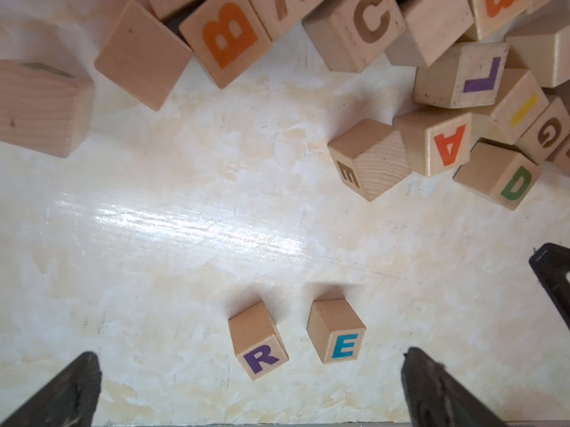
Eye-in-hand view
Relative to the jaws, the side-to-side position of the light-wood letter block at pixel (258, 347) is 0.8cm to the right.
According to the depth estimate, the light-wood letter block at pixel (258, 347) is 19.4cm from the camera.
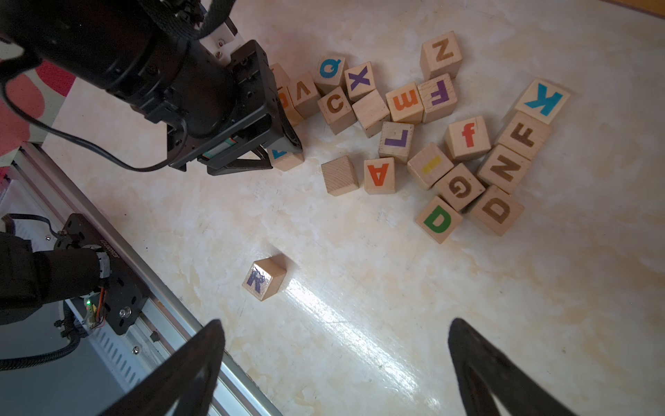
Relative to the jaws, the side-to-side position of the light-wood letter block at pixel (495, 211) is 13.6cm to the right.
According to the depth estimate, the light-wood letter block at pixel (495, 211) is 19.5cm from the camera.
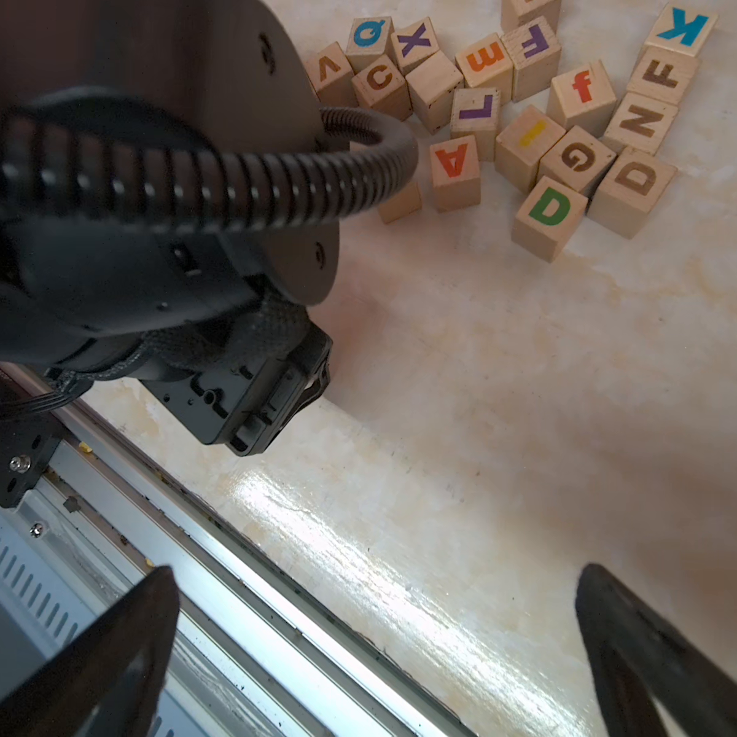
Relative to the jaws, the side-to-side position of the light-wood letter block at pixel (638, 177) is 14.7cm to the right.
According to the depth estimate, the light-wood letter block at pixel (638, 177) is 22.8cm from the camera.
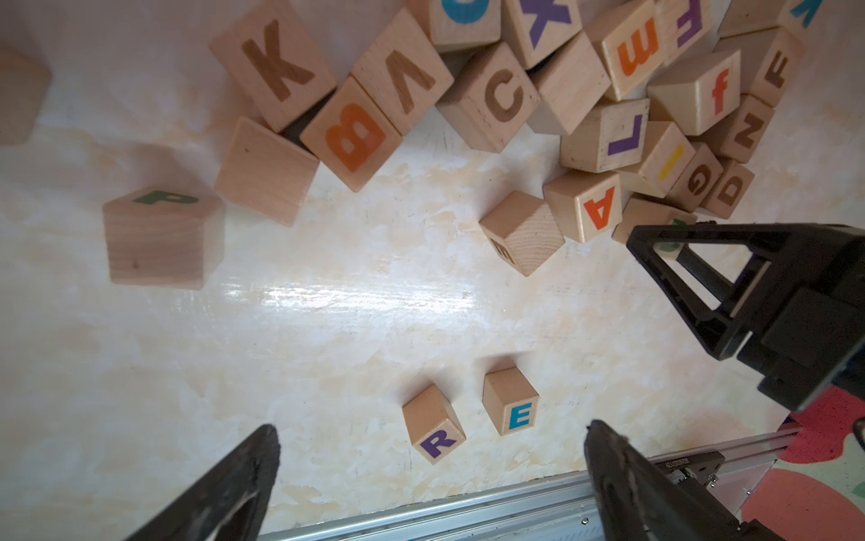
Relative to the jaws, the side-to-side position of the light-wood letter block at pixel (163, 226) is 9.7cm to the left.
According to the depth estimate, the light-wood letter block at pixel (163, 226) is 11.1cm from the camera.
